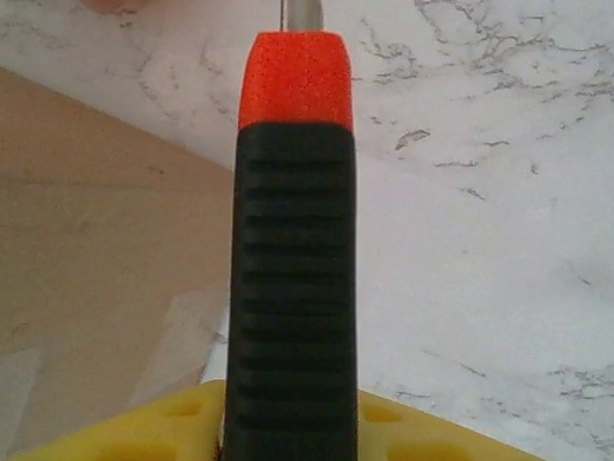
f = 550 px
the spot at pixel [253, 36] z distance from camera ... 24.7 cm
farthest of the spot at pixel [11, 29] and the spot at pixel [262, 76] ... the spot at pixel [11, 29]
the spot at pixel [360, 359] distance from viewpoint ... 23.6 cm
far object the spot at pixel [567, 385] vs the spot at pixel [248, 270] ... the spot at pixel [567, 385]
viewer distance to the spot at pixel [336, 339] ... 6.1 cm
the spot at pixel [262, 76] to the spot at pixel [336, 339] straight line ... 3.2 cm
